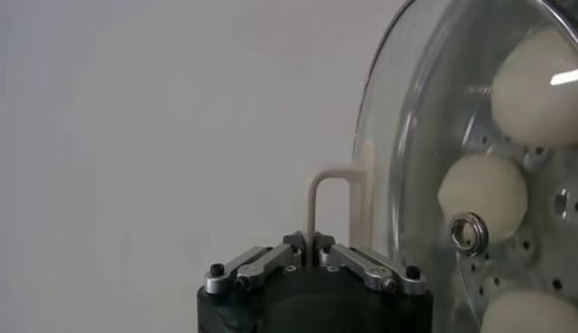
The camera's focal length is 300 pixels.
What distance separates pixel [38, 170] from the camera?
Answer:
52.3 centimeters
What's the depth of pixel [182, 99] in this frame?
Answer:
51.0 centimeters
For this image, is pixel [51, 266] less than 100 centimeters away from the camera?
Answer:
Yes
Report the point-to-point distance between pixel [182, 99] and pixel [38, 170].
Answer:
29.1 centimeters
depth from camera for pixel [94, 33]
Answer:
50.8 centimeters
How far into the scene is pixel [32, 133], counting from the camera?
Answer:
51.8 centimeters
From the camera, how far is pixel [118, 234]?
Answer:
52.9 centimeters
